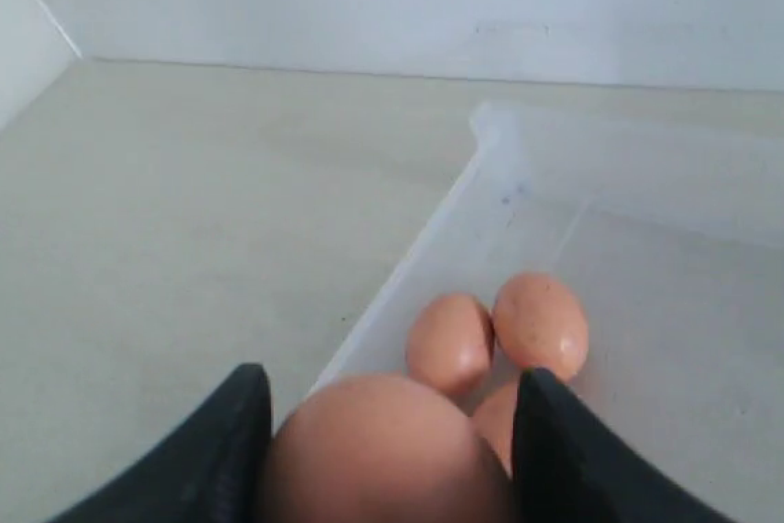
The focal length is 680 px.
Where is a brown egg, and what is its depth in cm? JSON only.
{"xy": [541, 324], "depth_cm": 31.2}
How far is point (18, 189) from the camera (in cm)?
67.6
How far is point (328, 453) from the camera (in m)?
0.097
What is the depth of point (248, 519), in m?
0.103
